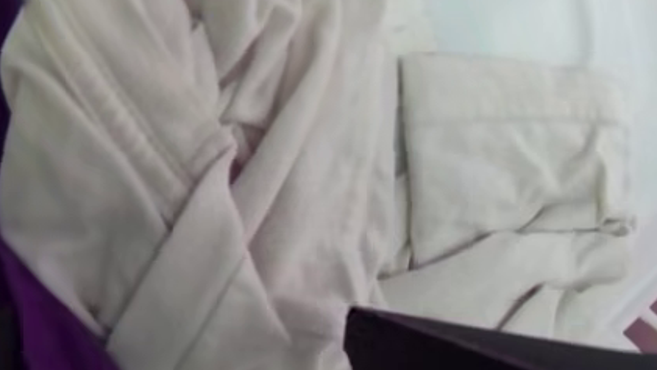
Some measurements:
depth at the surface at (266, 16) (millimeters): 116
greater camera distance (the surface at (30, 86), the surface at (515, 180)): surface at (515, 180)
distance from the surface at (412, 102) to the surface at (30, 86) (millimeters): 107
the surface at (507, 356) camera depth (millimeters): 69
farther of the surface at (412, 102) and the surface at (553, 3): surface at (553, 3)
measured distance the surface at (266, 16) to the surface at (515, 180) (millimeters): 102
